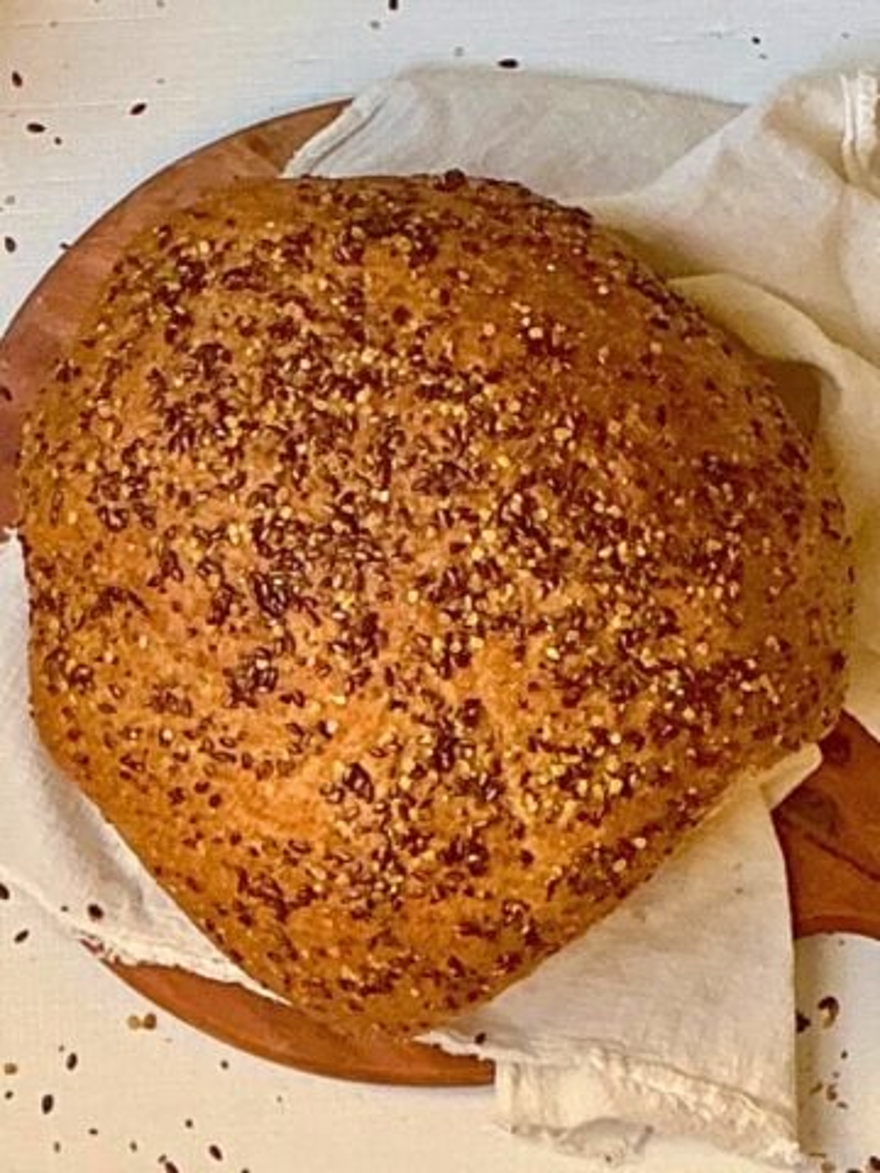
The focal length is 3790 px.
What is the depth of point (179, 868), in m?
1.077
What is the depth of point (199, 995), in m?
1.205
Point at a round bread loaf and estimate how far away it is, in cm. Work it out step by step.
Pixel: (416, 577)
Opposite edges: (262, 189), (556, 944)
Size in pixels = √((556 - 262)² + (944 - 189)²) = 810 px
Actual size ≈ 22.5 cm
Depth = focal length · actual size / size in pixels = 3790 · 22.5 / 810 = 105.3 cm
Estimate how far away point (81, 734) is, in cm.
108.5
